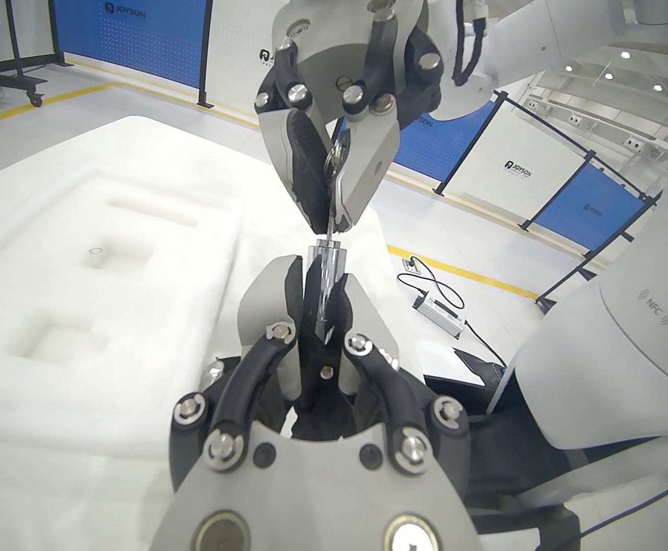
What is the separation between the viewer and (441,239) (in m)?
2.179

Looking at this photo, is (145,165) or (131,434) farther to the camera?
(145,165)

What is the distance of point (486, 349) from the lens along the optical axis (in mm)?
1360

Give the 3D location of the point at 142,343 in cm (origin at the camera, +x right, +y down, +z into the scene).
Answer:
(-13.6, 4.8, 18.7)

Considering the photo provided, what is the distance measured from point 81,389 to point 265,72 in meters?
3.097

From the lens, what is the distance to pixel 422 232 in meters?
2.144

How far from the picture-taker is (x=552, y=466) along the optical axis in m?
0.425

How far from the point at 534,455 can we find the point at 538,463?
0.051 ft

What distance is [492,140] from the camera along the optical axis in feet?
8.673

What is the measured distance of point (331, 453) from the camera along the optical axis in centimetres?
5.8

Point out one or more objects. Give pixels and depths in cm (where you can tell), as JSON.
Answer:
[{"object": "key", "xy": [330, 235]}, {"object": "lock", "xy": [327, 258], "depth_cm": 11.7}, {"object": "white foam tray", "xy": [103, 208], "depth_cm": 26.7}]

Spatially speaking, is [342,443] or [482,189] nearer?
[342,443]

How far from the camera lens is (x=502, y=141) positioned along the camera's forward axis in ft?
8.642

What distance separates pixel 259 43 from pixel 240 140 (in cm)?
95.2

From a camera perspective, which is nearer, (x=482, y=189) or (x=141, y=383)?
(x=141, y=383)

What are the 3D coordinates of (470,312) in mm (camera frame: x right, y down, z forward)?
(977, 208, 1587)

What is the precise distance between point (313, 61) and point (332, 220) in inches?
2.87

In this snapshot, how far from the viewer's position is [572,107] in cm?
282.8
